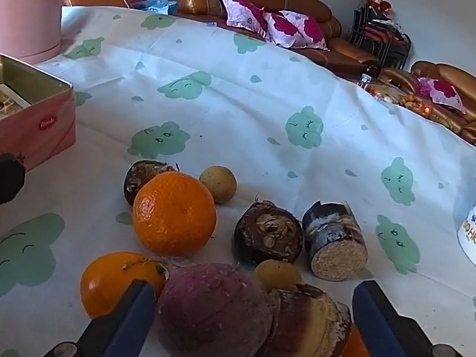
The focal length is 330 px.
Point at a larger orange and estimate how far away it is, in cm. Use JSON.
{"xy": [172, 209], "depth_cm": 16.6}
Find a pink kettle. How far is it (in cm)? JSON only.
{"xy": [15, 15], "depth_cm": 27.4}
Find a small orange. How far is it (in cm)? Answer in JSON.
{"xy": [107, 277], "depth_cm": 12.9}
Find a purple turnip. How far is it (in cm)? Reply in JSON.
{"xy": [214, 308], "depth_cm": 11.6}
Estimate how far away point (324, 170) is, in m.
0.31
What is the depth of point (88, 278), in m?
0.13
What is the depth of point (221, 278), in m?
0.12
